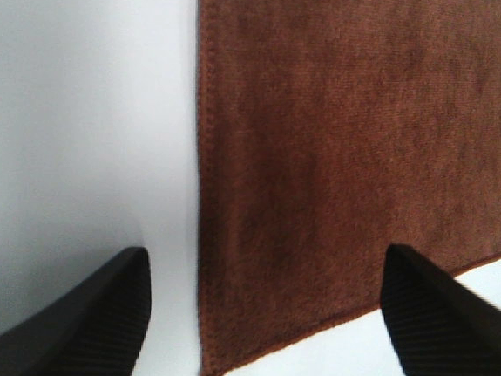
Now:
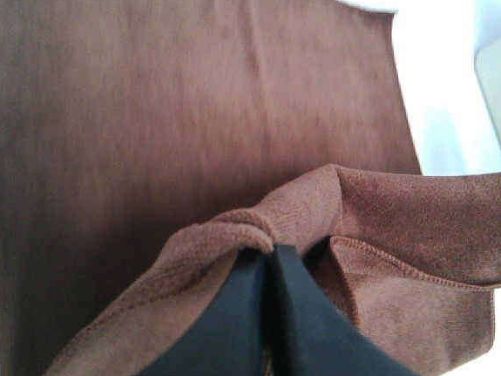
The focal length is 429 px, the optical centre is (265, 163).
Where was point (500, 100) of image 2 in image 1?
out of view
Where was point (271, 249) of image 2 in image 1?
on the gripper
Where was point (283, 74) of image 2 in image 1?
out of view
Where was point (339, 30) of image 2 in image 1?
out of view
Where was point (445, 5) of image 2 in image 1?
out of view
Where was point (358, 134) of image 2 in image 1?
out of view
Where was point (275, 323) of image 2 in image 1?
on the gripper
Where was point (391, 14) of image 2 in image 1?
out of view
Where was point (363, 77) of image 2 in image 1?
out of view
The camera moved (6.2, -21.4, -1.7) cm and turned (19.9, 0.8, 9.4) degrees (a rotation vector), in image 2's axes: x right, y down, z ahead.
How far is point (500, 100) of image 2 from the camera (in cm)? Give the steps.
Same point in image 1: out of view, so can't triangulate
Estimated depth: about 51.0 cm
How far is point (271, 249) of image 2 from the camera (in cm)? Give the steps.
Same point in image 1: it moves with the camera, so can't triangulate
Estimated depth: about 11.2 cm
